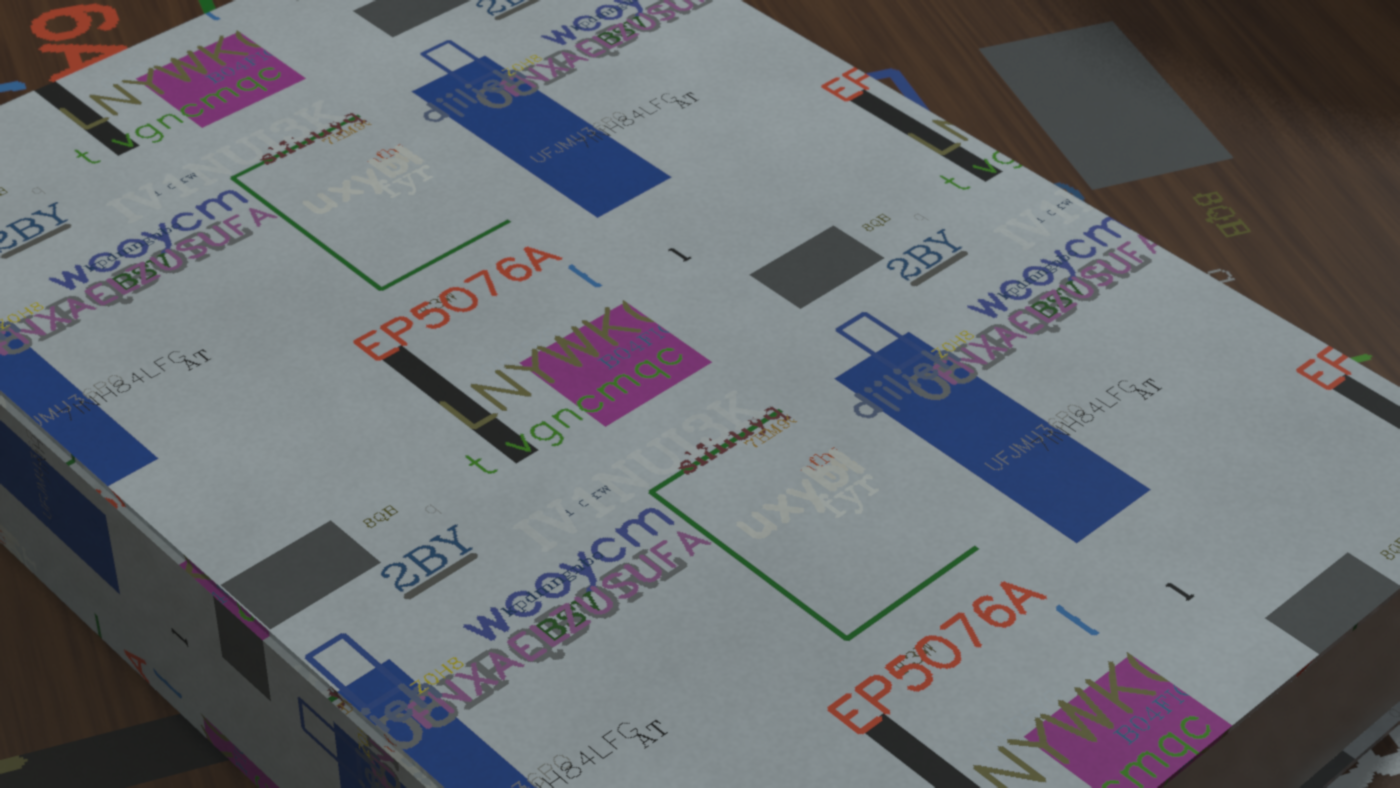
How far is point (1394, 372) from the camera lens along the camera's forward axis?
1.328 ft

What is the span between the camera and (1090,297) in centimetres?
36.5

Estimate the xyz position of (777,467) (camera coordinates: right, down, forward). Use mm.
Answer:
(10, 9, 338)

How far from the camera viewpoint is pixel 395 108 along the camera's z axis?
396 mm

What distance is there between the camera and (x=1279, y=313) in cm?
41.5

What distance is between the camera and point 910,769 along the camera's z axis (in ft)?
0.987

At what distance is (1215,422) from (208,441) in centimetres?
13.0

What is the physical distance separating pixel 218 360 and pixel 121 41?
0.133 metres

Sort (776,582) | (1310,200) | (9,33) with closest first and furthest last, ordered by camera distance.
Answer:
1. (776,582)
2. (1310,200)
3. (9,33)

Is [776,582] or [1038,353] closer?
[776,582]

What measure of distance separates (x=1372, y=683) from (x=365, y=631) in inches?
5.08

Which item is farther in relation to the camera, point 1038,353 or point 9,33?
point 9,33

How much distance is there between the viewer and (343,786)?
12.50 inches

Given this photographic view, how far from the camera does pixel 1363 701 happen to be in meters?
0.342

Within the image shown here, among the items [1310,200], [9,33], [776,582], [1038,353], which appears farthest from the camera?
[9,33]

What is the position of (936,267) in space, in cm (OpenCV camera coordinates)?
(3.3, -1.8, 37.0)

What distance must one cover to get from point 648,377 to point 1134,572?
0.070 meters

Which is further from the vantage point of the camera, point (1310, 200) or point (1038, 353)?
point (1310, 200)

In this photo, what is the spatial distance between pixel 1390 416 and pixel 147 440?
16.1 cm

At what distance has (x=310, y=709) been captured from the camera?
1.031 feet

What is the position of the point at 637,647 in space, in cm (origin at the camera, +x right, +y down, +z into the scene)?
(-0.7, 3.0, 31.4)

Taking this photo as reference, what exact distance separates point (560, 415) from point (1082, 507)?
0.223 feet

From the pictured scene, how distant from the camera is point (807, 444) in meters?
0.342
